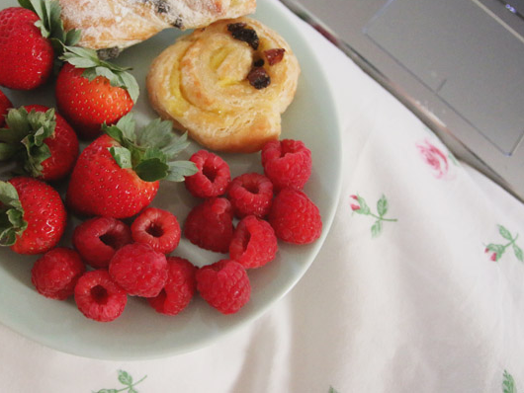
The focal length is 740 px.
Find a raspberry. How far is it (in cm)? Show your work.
Pixel: (176, 287)
Endpoints: (165, 313), (187, 260)
Span in pixels = sqrt((187 - 165)**2 + (313 - 260)**2) = 57 px
Physical span ~ 2.5 cm
Distance from the camera = focal length * physical span / span in pixels = 740 * 2.5 / 57 = 32.5 cm
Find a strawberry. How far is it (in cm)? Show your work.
Pixel: (126, 168)
Endpoints: (68, 203), (185, 134)
Span in pixels = sqrt((185 - 68)**2 + (203 - 134)**2) = 136 px
Physical span ~ 5.9 cm
Distance from the camera = focal length * physical span / span in pixels = 740 * 5.9 / 136 = 32.1 cm
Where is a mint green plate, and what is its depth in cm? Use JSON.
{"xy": [138, 319], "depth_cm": 32.6}
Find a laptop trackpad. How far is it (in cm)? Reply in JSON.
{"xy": [464, 54], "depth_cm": 43.8}
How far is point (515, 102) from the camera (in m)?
0.427
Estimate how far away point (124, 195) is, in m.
0.323
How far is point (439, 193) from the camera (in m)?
0.401
